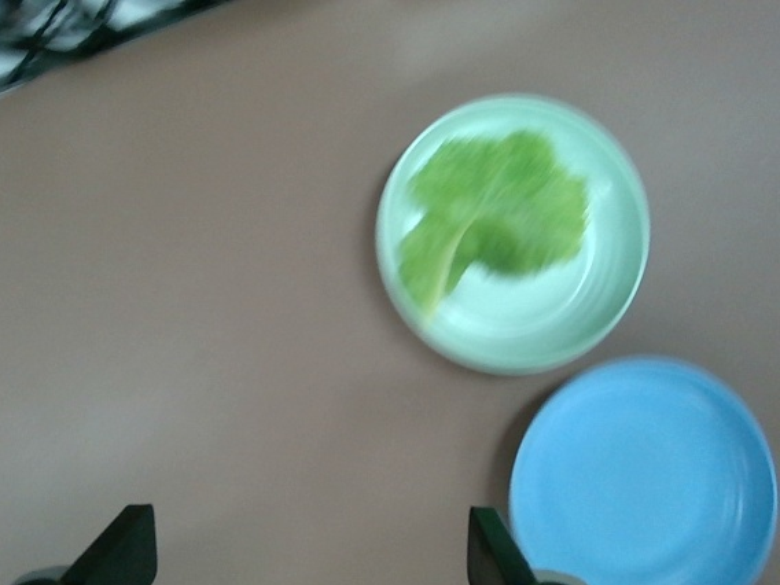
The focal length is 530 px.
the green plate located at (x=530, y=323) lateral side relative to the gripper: Right.
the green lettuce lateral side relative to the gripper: Right.
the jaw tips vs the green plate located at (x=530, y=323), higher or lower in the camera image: Lower.
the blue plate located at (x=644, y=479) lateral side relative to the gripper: Right.
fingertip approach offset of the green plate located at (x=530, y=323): 24.4 cm.
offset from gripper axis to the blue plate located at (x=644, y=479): Right 23.9 cm / down 6.9 cm.
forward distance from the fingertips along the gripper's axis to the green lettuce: 23.6 cm.
